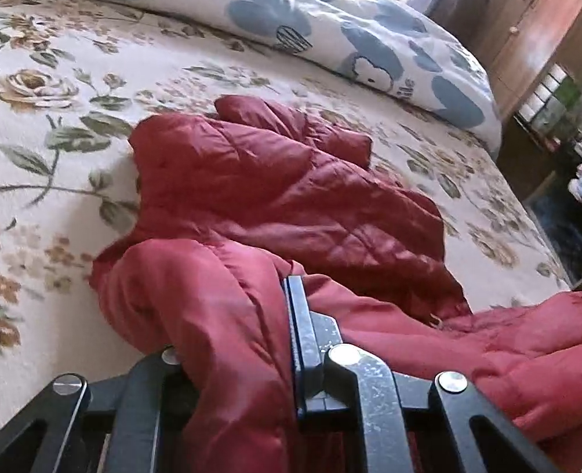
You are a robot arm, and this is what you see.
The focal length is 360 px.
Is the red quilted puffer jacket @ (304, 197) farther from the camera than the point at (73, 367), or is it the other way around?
The red quilted puffer jacket @ (304, 197)

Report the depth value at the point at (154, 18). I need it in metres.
0.694 m

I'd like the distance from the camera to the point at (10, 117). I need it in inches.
13.6 in

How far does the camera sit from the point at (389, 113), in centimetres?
91.9 cm

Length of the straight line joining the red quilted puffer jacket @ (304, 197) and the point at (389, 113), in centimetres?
66.3 cm

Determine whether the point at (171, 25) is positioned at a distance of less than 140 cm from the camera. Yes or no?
Yes

